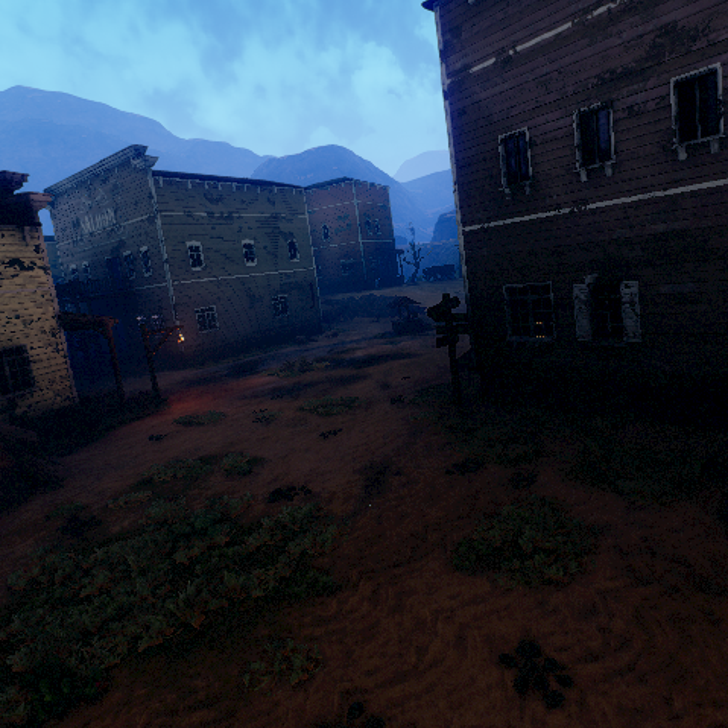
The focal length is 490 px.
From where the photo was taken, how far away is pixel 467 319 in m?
12.9

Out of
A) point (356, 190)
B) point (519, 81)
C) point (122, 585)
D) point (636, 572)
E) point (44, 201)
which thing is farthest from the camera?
point (356, 190)

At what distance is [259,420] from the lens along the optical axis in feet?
52.3

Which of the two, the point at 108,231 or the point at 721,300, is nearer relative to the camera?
the point at 721,300

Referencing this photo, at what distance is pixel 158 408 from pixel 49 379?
3.84 m

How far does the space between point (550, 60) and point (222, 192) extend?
2494 cm

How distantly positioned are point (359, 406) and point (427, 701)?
11.1 meters

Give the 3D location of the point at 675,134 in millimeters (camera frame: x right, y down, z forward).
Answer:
(6245, -4605, 9056)

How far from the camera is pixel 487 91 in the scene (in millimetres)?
11894

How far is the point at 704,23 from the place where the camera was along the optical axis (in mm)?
8295

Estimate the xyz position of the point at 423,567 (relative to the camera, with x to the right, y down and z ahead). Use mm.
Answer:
(856, 2817, 6993)

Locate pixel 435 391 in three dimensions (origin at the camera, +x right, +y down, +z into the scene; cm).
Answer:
(238, 83, 1586)

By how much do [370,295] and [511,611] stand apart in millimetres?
38903

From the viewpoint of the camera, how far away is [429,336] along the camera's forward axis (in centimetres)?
2786

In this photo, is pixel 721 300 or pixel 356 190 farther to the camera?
pixel 356 190

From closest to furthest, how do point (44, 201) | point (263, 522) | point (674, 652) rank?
point (674, 652) → point (263, 522) → point (44, 201)

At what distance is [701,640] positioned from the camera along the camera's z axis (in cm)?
497

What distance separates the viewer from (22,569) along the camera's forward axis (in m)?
8.85

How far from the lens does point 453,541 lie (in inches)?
291

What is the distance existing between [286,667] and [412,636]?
4.71 feet

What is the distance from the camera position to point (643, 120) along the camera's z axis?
372 inches

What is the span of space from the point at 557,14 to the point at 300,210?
2792 cm
